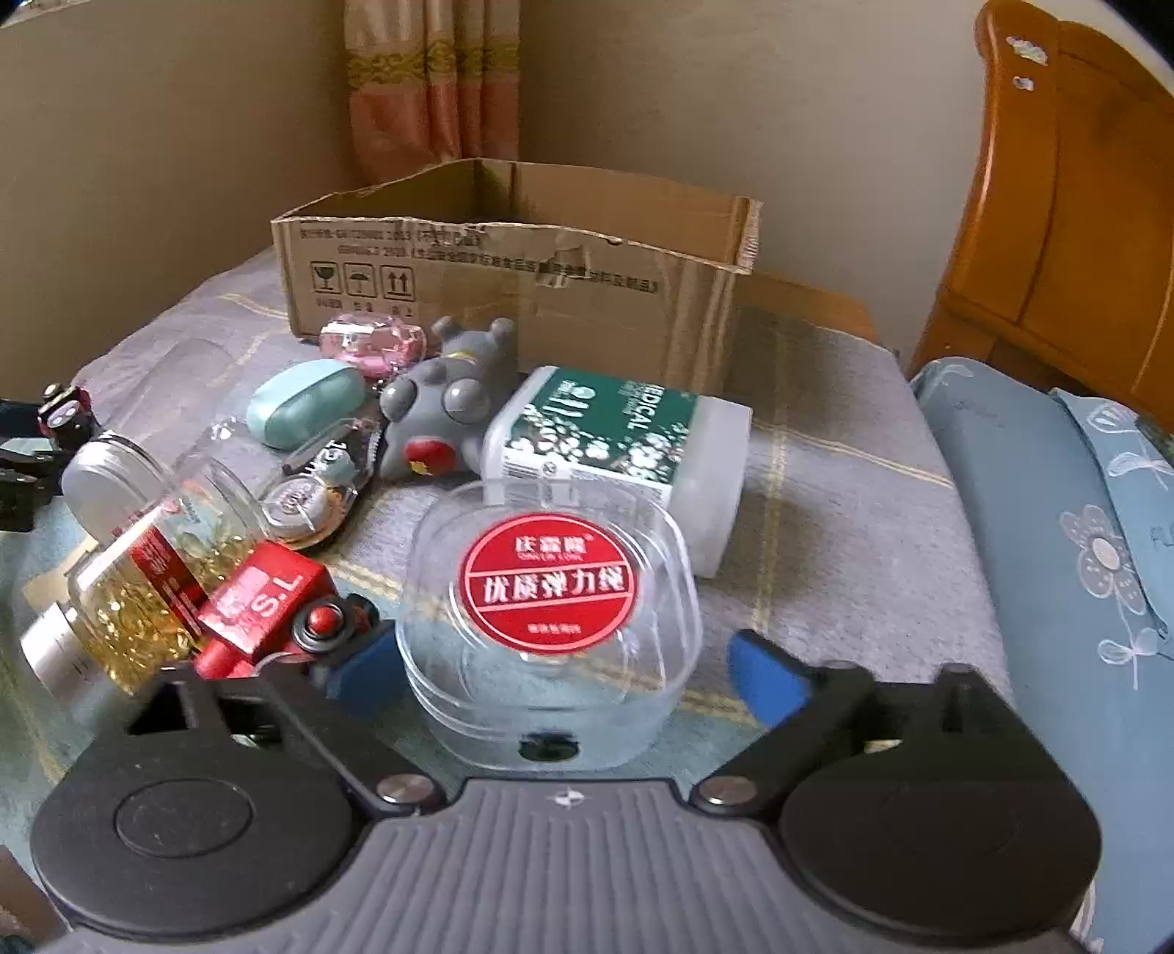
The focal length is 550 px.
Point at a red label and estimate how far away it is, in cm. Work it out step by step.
Location: (544, 581)
Endpoints: (460, 584), (636, 584)
Apparent size = 636 - 460 = 176 px
Physical size ≈ 4.3 cm
Distance from the camera = focal length * physical size / apparent size = 550 * 4.3 / 176 = 13.4 cm
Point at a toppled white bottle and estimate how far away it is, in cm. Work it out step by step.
Location: (679, 445)
Endpoints: (489, 425), (740, 496)
Apparent size = sqrt((740 - 489)^2 + (496 - 425)^2) = 261 px
Physical size ≈ 8.3 cm
Distance from the camera = focal length * physical size / apparent size = 550 * 8.3 / 261 = 17.5 cm
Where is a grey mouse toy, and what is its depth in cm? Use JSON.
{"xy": [438, 409], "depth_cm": 19.4}
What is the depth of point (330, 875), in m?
0.040
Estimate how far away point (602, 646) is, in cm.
12.1
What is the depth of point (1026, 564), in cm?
34.6
